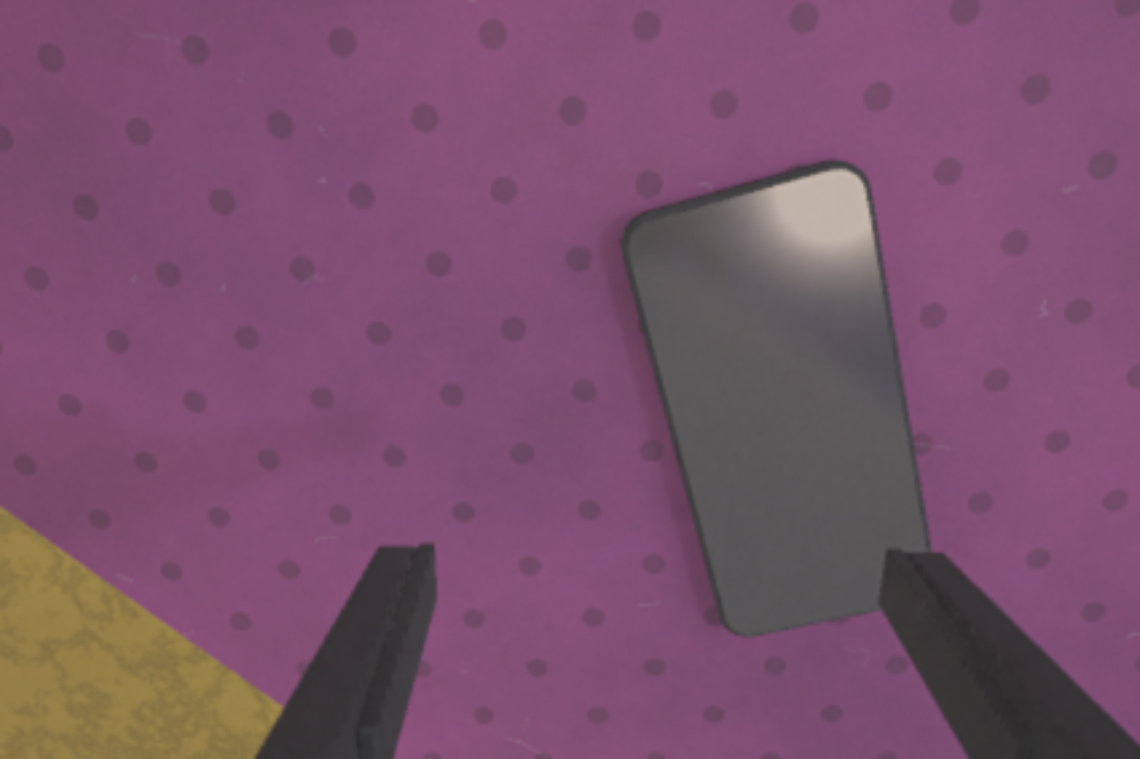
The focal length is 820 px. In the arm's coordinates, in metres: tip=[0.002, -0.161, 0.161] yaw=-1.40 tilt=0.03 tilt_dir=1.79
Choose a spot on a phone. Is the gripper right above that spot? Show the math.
Phone: pixel (781, 392)
Spot straight below the gripper: (633, 343)
Error right in the image ≈ 0.043 m
Error up in the image ≈ -0.011 m
Image right, in the arm's axes = (cos(yaw), sin(yaw)) = (cos(-1.40), sin(-1.40)) = (0.170, -0.985)
Image up, in the arm's axes = (-sin(yaw), cos(yaw)) = (0.985, 0.170)
Move = error right * image right + error up * image up = 0.043 * (0.170, -0.985) + (-0.011) * (0.985, 0.170) = (-0.004, -0.044) m
New position = tip + move = (0.002, -0.161) + (-0.004, -0.044) = (-0.002, -0.205) m
Length of the move = sqrt((-0.004)^2 + (-0.044)^2) = 0.044 m
Lined up (within 0.02 m)? 0.044 >= 0.02, so no
